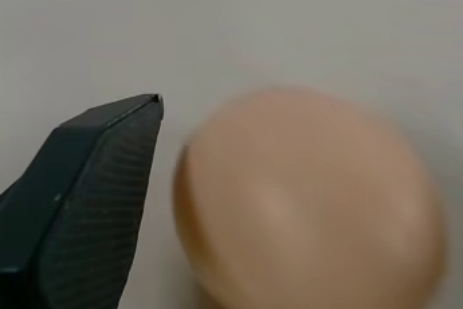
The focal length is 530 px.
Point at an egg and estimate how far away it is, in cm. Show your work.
Position in the image: (307, 215)
Endpoints: (183, 150), (435, 288)
Apparent size = √((435 − 183)² + (288 − 150)²) = 287 px
Actual size ≈ 5.0 cm
Depth = focal length × actual size ÷ apparent size = 530 × 5.0 ÷ 287 = 9.2 cm
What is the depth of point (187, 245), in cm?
8.8
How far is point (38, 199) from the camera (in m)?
0.062
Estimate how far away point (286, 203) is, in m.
0.086
